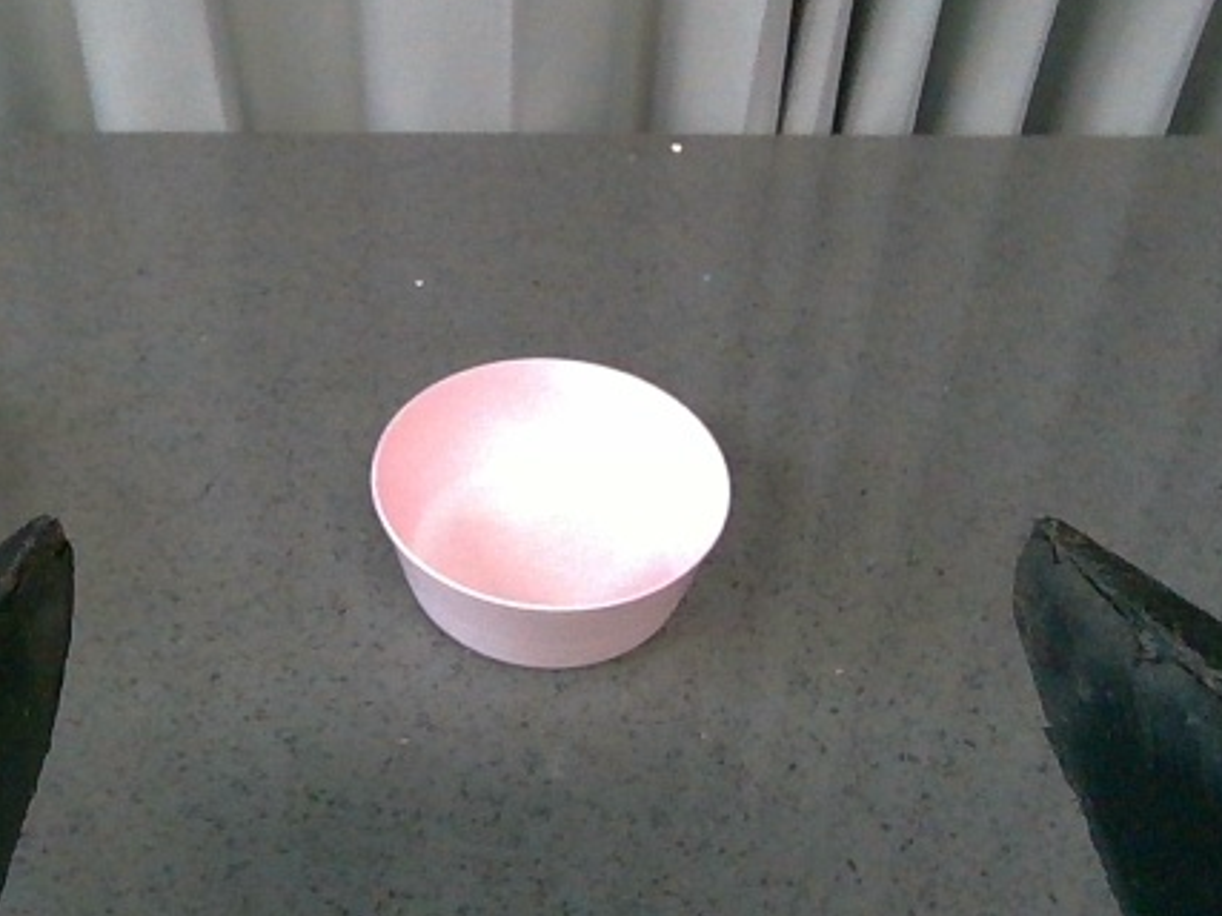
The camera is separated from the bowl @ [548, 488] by 17.4 inches.
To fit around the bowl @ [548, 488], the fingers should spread 4.7 inches.
